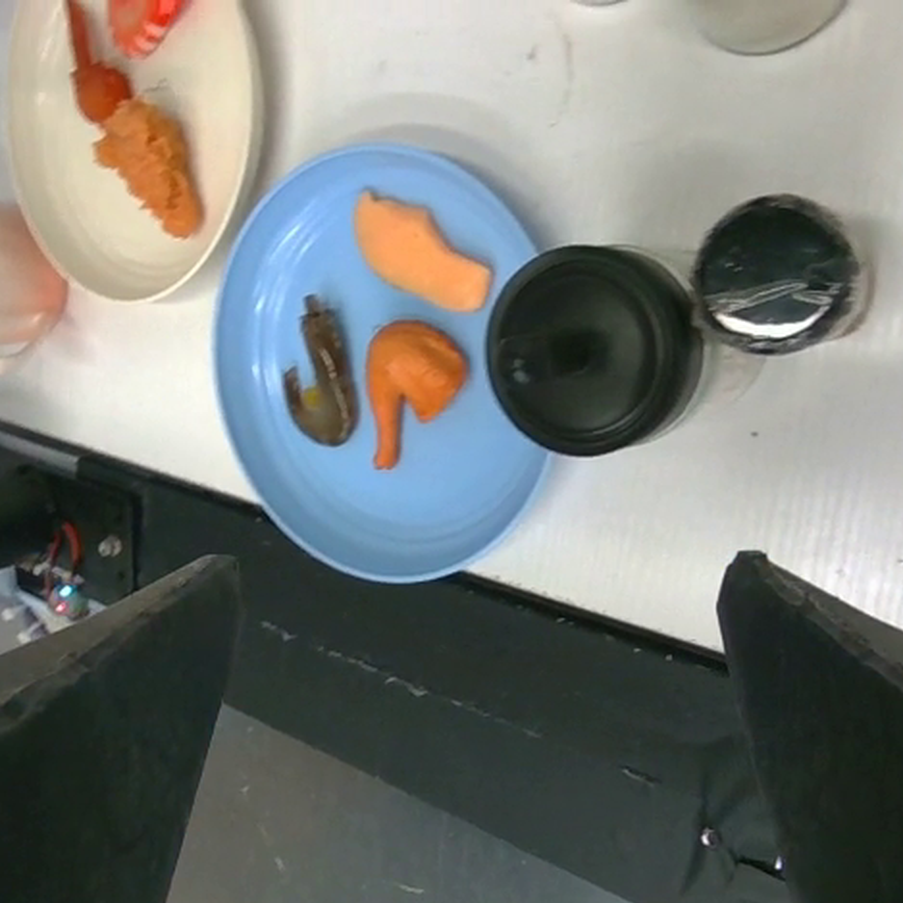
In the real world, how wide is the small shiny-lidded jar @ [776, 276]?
That'd be about 1.5 in.
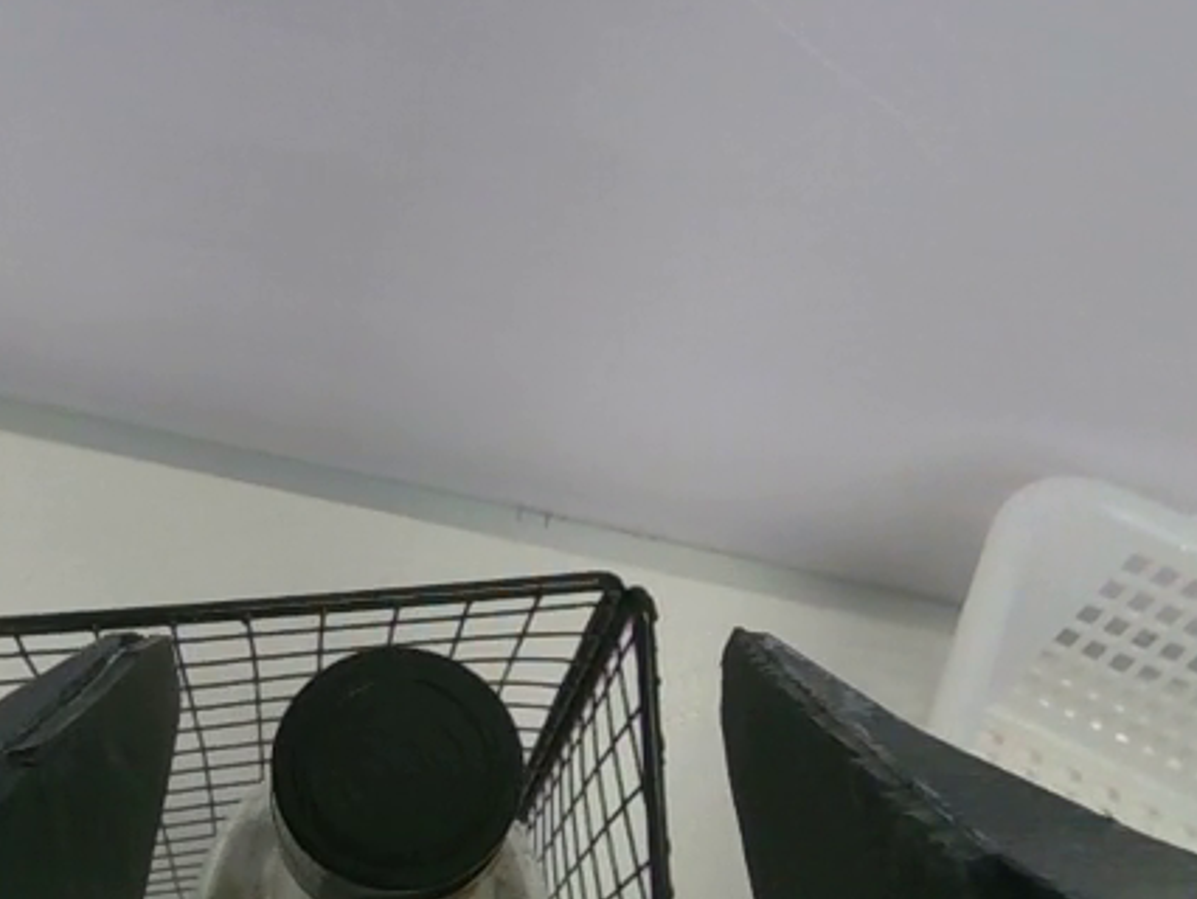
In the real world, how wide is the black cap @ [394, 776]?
That'd be about 1.2 in.
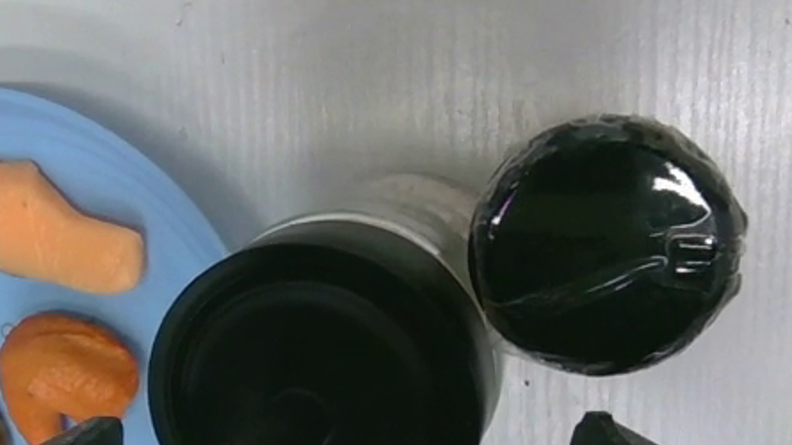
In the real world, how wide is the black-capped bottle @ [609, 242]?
That'd be about 1.6 in.
